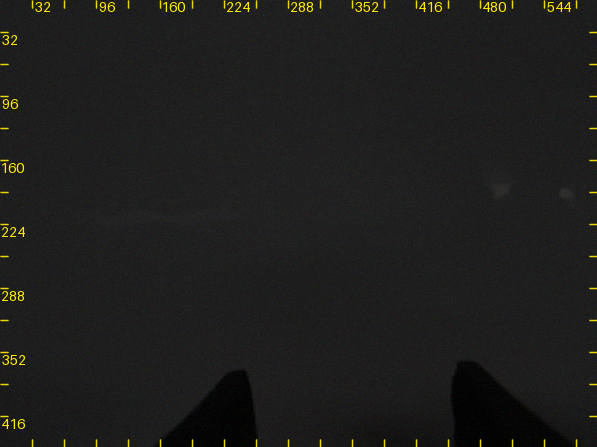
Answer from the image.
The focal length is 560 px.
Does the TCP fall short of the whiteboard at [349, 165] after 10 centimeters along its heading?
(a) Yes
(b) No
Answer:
(b)
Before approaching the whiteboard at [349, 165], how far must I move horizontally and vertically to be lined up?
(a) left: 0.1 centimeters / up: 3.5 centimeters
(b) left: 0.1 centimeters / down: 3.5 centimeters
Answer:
(a)
